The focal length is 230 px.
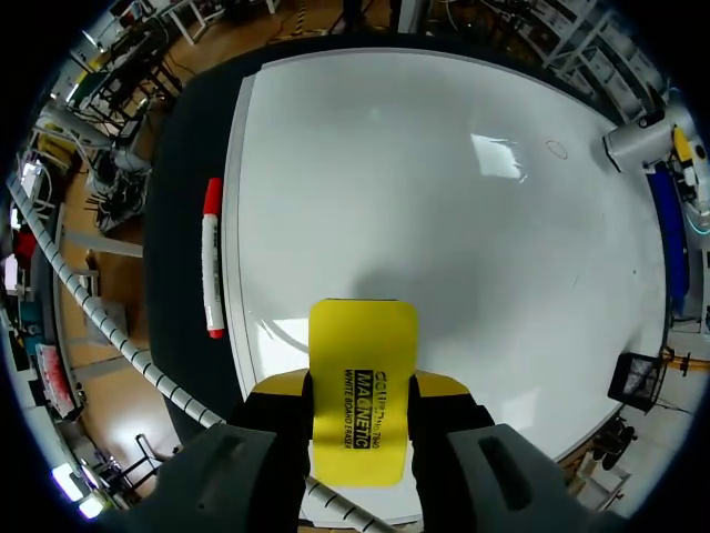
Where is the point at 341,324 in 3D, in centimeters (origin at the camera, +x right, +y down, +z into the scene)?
(-0.8, 2.2, 9.6)

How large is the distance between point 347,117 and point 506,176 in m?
0.16

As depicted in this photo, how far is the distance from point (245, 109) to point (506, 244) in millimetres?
296

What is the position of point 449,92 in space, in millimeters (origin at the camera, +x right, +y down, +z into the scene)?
(98, -197, 188)

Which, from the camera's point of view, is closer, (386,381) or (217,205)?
(386,381)

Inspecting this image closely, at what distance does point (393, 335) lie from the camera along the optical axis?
96 mm

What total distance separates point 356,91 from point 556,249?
260 millimetres

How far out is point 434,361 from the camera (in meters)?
0.17

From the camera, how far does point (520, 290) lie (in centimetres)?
17.3

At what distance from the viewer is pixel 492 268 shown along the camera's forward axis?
17.5cm

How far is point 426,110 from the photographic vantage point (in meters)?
0.19

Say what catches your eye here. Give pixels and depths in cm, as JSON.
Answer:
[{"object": "marker", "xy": [213, 272], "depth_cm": 17.2}, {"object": "eraser", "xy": [362, 390], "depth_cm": 9.0}]

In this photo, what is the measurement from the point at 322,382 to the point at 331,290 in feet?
0.29

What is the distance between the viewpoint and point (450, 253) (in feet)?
0.57

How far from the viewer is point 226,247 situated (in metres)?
0.17

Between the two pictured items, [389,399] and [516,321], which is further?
[516,321]

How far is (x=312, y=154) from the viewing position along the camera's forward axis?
181mm
